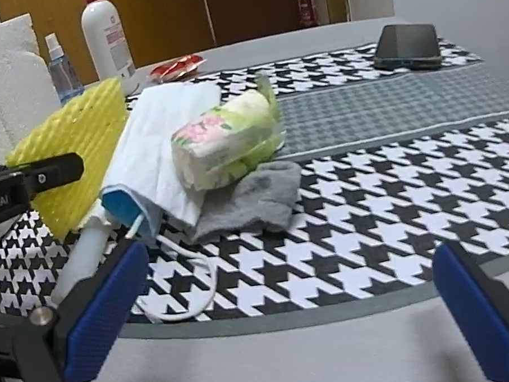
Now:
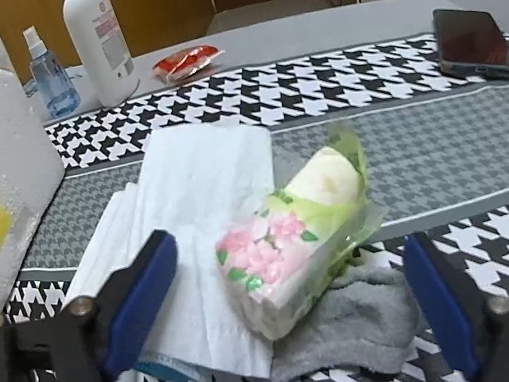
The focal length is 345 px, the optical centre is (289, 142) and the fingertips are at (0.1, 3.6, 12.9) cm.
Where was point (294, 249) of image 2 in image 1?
[214, 131]
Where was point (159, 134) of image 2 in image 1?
[145, 93]
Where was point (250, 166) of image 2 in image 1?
[202, 106]
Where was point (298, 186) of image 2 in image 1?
[227, 106]
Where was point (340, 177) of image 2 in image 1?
[255, 104]
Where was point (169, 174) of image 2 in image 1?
[148, 112]
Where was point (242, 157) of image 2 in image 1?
[198, 100]
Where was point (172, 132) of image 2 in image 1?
[153, 90]
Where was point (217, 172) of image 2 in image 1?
[180, 108]
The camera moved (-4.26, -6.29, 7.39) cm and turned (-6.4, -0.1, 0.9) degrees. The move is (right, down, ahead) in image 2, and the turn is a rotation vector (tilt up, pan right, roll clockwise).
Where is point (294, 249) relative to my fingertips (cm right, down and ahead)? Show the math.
Same point in image 1: (214, 131)
Lens distortion: small
Without the rotation = (214, 131) rotated by (6.4, 0.1, -0.9) degrees = (213, 93)
Parallax in y = 93 − 249 = -156 px
Pixels from centre = 93 − 142 = -49 px
Depth = (focal length × move down − pixels from centre × move ahead) ÷ parallax = (345 × (-6.29) − (-49) × 7.39) ÷ (-156) = (-2170.05 − (-362.11)) ÷ (-156) = -1807.94 ÷ (-156) = 11.6 cm
Right of the camera = (x − centre x) × depth ÷ focal length = (294 − 289) × 11.6 ÷ 345 = 0.2 cm
Down from the camera = (y − centre y) × depth ÷ focal length = (249 − 142) × 11.6 ÷ 345 = 3.6 cm
Offset = (right, down, depth) − fingertips = (0.2, 3.6, 11.6) − (0.1, 3.6, 12.9) = (0.1, 0.0, -1.3) cm
Between the fingers? yes
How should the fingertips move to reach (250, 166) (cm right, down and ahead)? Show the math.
Same point in image 1: (202, 106)
Lens distortion: small
Without the rotation = (202, 106) rotated by (6.4, 0.1, -0.9) degrees = (200, 68)
Parallax in y = 68 − 166 = -98 px
Pixels from centre = 68 − 142 = -74 px
Depth = (focal length × move down − pixels from centre × move ahead) ÷ parallax = (345 × (-6.29) − (-74) × 7.39) ÷ (-98) = (-2170.05 − (-546.86)) ÷ (-98) = -1623.19 ÷ (-98) = 16.6 cm
Right of the camera = (x − centre x) × depth ÷ focal length = (250 − 289) × 16.6 ÷ 345 = -1.9 cm
Down from the camera = (y − centre y) × depth ÷ focal length = (166 − 142) × 16.6 ÷ 345 = 1.2 cm
Offset = (right, down, depth) − fingertips = (-1.9, 1.2, 16.6) − (0.1, 3.6, 12.9) = (-2.0, -2.4, 3.7) cm
Between the fingers? no
